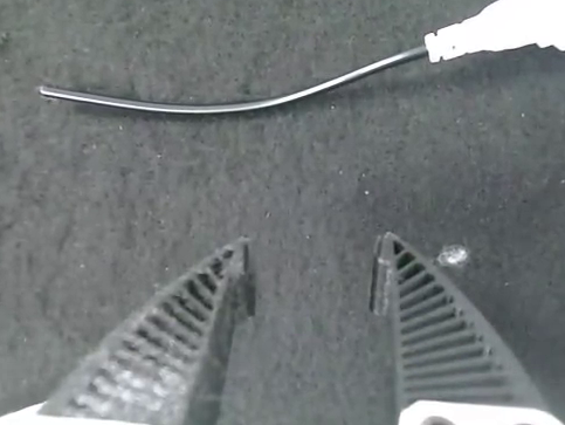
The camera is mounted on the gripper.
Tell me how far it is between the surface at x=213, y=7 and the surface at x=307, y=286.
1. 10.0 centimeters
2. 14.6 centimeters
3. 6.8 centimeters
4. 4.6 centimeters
1
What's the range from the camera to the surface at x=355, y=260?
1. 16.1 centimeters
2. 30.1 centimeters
1
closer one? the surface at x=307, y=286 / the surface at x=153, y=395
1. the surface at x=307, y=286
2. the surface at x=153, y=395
2
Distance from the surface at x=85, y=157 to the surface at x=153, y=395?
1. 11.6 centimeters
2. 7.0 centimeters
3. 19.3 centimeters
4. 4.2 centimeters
1
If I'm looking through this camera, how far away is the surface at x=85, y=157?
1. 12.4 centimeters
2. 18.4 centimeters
2
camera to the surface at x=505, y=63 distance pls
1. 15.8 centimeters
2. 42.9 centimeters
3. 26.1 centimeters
1
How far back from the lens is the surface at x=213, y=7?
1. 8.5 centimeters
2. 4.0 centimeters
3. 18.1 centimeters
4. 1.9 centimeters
3
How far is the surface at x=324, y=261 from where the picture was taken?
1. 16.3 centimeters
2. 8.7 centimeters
1
